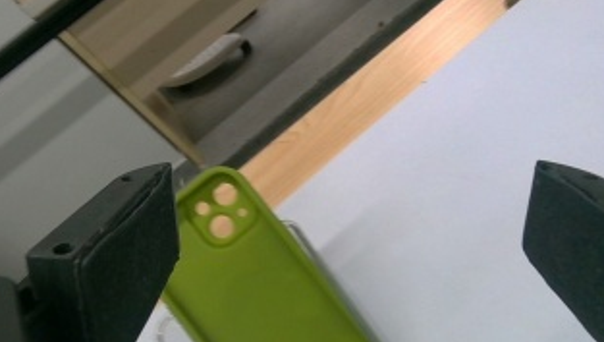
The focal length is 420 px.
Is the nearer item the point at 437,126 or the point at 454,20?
the point at 437,126

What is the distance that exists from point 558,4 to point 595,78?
9.1 cm

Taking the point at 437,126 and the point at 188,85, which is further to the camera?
the point at 188,85

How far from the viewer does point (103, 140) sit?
128.1 cm

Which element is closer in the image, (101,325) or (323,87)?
(101,325)

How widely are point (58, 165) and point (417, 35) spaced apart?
119.2 cm

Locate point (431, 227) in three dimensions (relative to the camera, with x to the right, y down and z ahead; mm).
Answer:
(86, 37, 277)

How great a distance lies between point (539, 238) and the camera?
93 mm

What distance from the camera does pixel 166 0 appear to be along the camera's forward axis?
1.19 meters

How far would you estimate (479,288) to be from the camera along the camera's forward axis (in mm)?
242

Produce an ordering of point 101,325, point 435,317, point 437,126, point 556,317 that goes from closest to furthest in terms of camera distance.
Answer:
point 101,325
point 556,317
point 435,317
point 437,126

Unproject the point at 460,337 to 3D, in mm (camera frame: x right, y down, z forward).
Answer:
(87, 92, 232)

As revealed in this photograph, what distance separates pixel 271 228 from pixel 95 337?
0.17m

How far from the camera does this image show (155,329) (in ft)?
1.10

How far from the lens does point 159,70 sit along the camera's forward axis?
129.1cm

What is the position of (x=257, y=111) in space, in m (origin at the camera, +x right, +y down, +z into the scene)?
(-0.167, -0.227, 1.572)

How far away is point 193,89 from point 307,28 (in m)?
0.58

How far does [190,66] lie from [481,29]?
60.68 inches

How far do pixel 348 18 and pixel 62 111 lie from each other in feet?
3.56

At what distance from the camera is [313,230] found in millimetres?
320

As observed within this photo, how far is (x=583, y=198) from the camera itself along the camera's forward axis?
0.251 feet

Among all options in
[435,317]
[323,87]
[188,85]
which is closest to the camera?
[435,317]

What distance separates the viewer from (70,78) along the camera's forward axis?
3.782ft
